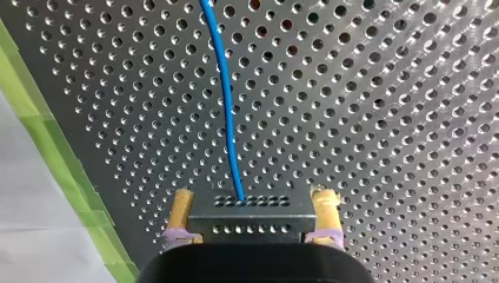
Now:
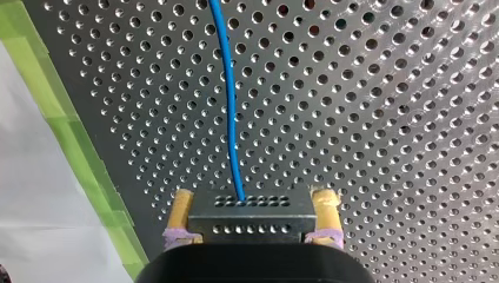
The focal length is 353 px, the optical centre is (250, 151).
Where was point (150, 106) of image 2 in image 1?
[125, 103]
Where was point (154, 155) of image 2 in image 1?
[131, 153]
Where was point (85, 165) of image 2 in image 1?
[62, 165]
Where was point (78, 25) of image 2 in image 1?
[47, 21]
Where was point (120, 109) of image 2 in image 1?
[94, 106]
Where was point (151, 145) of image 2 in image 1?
[127, 143]
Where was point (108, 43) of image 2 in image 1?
[80, 39]
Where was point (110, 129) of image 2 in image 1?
[85, 127]
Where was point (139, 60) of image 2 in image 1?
[112, 57]
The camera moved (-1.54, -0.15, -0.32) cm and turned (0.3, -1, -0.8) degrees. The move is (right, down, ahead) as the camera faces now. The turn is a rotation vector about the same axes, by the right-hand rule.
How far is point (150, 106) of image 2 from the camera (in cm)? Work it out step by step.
Same point in image 1: (125, 103)
Lens distortion: small
Corrected for the turn = (125, 103) rotated by (-0.3, 1, 0.8) degrees = (133, 103)
Disparity in x = 133 - 150 = -17 px
Pixels from centre = 133 - 250 = -117 px
Depth = (focal length * move right - pixels from centre * move ahead) / disparity = (353 * (-1.54) - (-117) * (-0.32)) / (-17) = (-543.62 - 37.44) / (-17) = -581.06 / (-17) = 34.2 cm
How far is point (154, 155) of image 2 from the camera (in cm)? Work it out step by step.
Same point in image 1: (131, 153)
Lens distortion: small
Corrected for the turn = (131, 153) rotated by (-0.3, 1, 0.8) degrees = (138, 153)
Disparity in x = 138 - 154 = -16 px
Pixels from centre = 138 - 250 = -112 px
Depth = (focal length * move right - pixels from centre * move ahead) / disparity = (353 * (-1.54) - (-112) * (-0.32)) / (-16) = (-543.62 - 35.84) / (-16) = -579.46 / (-16) = 36.2 cm
